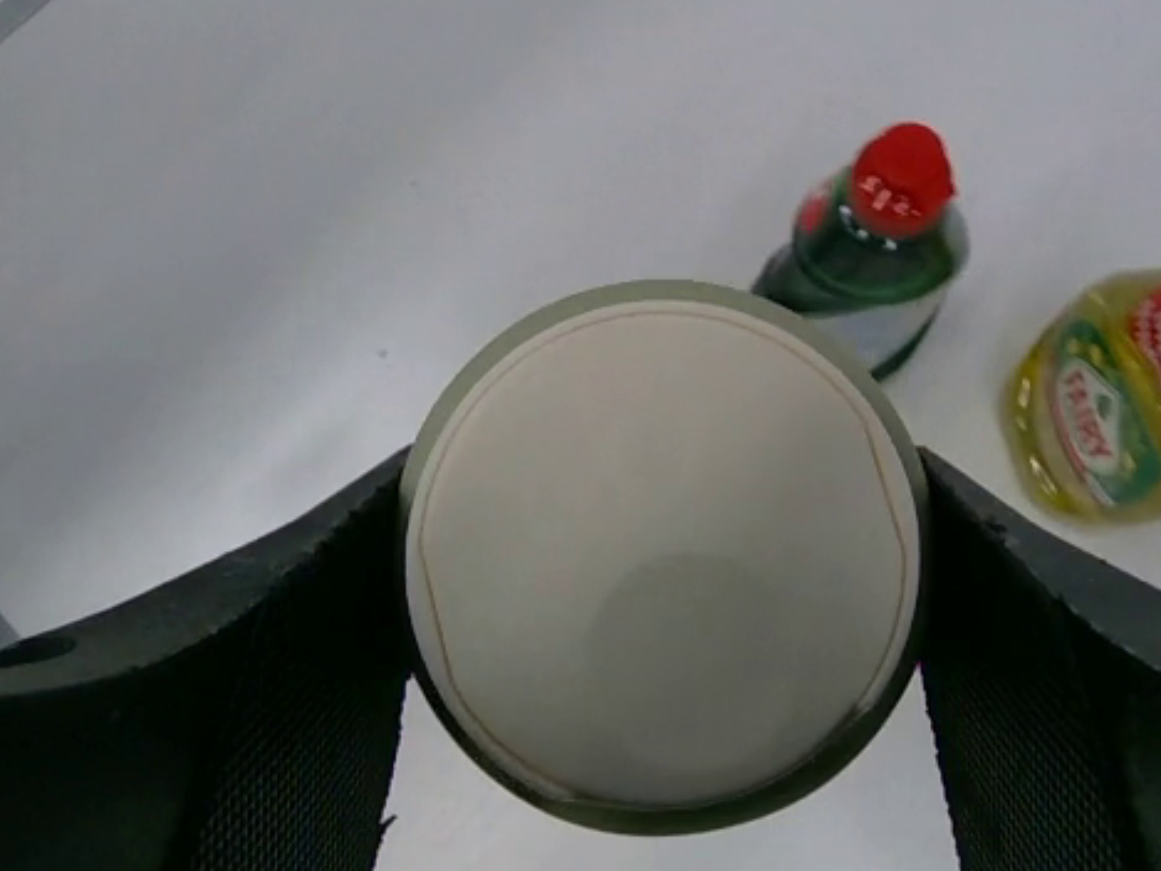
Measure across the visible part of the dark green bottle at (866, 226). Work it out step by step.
Actual size: about 5.8 cm
Edge pixels: (812, 190), (952, 285)
Size in the image = sqrt((952 - 812)^2 + (285 - 190)^2) = 169 px
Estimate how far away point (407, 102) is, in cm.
51.7
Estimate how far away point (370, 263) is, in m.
0.492
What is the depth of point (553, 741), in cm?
10.1
